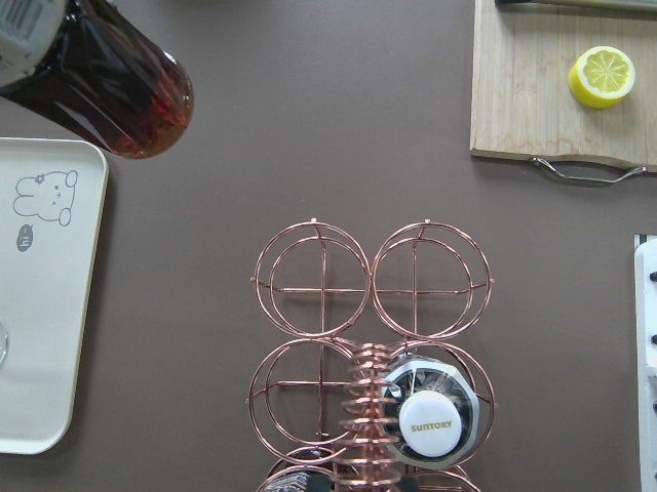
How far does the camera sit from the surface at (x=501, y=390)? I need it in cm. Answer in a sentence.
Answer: Measured from the camera, the surface at (x=501, y=390) is 45.0 centimeters away.
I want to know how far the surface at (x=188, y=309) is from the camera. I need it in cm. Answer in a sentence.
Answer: The camera sees the surface at (x=188, y=309) at a depth of 46.9 centimeters.
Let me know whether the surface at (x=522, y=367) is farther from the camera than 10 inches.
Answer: yep
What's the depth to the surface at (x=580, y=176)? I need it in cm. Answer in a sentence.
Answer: Along the camera's viewing axis, the surface at (x=580, y=176) is 49.1 centimeters out.
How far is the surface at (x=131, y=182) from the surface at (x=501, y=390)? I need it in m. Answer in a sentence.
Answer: As the crow flies, the surface at (x=131, y=182) to the surface at (x=501, y=390) is 0.422 meters.
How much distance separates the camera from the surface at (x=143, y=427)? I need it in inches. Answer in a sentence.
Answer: Along the camera's viewing axis, the surface at (x=143, y=427) is 17.6 inches out.
